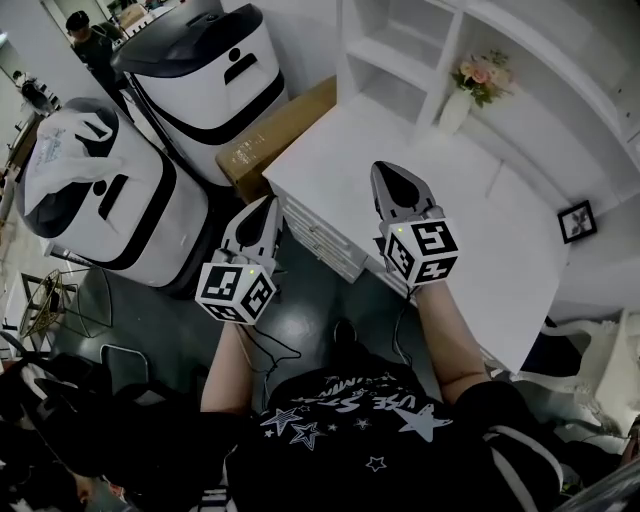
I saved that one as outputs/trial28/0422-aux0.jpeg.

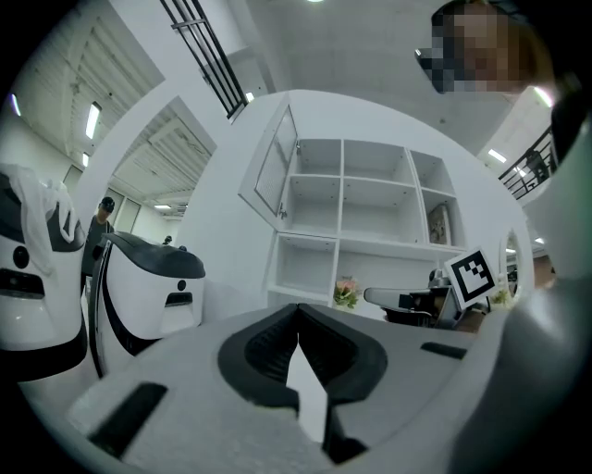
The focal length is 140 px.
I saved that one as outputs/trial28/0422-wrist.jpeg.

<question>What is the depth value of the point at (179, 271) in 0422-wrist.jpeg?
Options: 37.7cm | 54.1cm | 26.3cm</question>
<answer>54.1cm</answer>
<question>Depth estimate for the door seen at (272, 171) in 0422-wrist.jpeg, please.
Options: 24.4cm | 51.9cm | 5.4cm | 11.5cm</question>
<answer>51.9cm</answer>
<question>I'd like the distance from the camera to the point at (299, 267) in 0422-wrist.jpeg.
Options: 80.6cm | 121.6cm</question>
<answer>80.6cm</answer>
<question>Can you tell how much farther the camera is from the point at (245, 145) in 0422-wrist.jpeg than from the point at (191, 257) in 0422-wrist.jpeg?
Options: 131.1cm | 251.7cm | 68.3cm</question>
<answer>68.3cm</answer>
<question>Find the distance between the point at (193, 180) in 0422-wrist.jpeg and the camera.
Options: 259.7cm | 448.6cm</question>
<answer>259.7cm</answer>
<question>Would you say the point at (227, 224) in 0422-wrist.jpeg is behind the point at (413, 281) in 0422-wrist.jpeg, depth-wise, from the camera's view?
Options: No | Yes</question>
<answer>Yes</answer>
